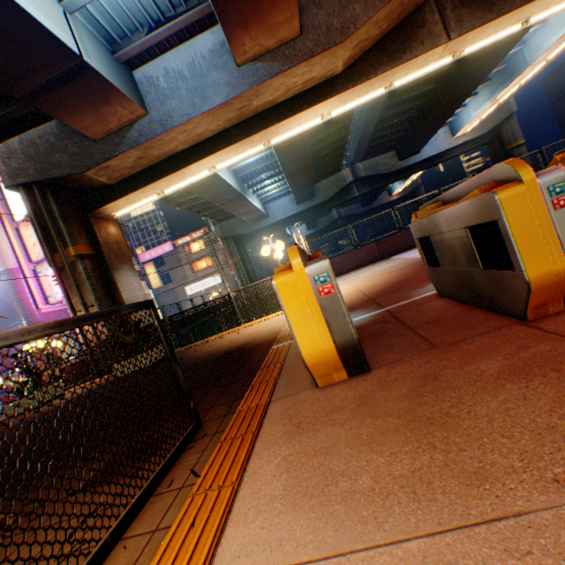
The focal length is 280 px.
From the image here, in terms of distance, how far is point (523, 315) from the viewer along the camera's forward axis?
222 cm

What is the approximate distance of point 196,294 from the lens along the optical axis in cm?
4566

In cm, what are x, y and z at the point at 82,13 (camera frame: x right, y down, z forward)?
(-520, -699, 735)

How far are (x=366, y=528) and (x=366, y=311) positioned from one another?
12.0ft

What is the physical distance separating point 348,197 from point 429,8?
2205 cm

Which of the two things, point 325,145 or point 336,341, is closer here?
point 336,341

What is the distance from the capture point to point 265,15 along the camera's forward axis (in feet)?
24.7

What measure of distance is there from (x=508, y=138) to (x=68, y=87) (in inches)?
1408

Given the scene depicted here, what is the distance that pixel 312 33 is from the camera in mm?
8461

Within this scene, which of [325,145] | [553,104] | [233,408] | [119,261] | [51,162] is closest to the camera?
[233,408]

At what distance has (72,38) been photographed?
6.68m

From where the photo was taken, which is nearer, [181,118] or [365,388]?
[365,388]

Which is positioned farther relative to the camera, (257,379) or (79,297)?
(79,297)

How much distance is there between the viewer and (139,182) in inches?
435

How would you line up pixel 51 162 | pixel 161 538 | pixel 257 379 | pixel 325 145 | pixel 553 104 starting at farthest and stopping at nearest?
pixel 553 104, pixel 325 145, pixel 51 162, pixel 257 379, pixel 161 538

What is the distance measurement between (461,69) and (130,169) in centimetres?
1806

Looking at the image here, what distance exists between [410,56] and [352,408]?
11.9 meters

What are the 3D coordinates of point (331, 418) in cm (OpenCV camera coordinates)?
(34, 93, 194)

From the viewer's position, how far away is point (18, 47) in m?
6.06

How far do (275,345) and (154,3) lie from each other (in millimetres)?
9724

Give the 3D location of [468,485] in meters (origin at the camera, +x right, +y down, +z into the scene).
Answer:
(0.73, 0.80, 1.10)

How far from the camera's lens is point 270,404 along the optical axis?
2512 millimetres

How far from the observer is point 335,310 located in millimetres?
2244
